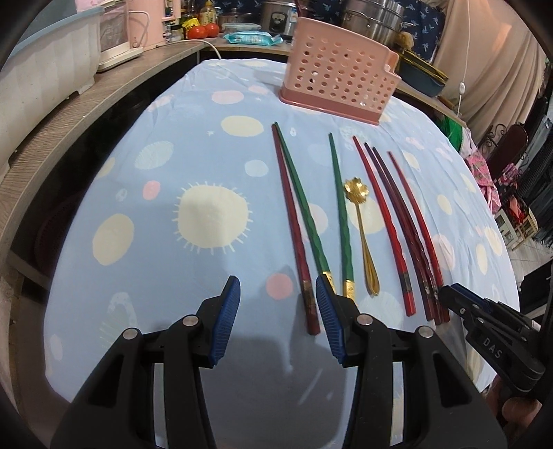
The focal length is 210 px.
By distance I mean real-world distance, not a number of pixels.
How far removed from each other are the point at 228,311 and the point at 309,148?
205 millimetres

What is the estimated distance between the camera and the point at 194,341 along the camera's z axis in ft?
0.221

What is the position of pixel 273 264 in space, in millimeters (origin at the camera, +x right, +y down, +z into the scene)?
(-3, 30, 157)

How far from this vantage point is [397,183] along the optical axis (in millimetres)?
237

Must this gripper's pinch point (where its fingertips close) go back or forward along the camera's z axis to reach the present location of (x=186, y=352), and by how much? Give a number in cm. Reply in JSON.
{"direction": "back", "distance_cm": 7.3}

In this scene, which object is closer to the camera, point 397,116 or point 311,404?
point 311,404

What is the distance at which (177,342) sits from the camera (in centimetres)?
6.2

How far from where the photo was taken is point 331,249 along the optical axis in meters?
0.171

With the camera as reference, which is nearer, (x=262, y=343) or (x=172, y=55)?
(x=262, y=343)

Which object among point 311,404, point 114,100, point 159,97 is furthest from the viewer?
point 159,97

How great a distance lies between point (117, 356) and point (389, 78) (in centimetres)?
42.1

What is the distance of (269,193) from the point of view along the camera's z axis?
192mm

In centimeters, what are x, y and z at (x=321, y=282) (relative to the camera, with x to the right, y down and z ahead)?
(2.5, 3.2, 11.3)

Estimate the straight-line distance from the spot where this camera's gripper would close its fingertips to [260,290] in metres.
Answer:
0.022

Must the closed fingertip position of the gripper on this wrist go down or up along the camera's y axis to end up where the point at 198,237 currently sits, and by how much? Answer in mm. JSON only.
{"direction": "up", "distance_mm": 25}

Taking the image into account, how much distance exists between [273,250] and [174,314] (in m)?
0.088

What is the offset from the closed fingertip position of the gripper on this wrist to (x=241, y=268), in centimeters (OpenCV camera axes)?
(-2.6, -0.3, 2.0)

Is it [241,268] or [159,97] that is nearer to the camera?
[241,268]

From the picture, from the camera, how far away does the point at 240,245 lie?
0.160 meters

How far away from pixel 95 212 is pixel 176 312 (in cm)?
13.2

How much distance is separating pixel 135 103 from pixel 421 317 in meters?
0.505

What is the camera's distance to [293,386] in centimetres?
11.0

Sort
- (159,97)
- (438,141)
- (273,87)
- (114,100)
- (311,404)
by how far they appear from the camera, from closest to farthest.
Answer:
1. (311,404)
2. (114,100)
3. (159,97)
4. (273,87)
5. (438,141)

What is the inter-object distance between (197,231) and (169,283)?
4.7 centimetres

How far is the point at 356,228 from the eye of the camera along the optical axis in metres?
0.189

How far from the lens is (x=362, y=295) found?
15.3 cm

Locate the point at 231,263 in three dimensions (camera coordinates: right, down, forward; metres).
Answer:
(-0.034, 0.029, 0.151)
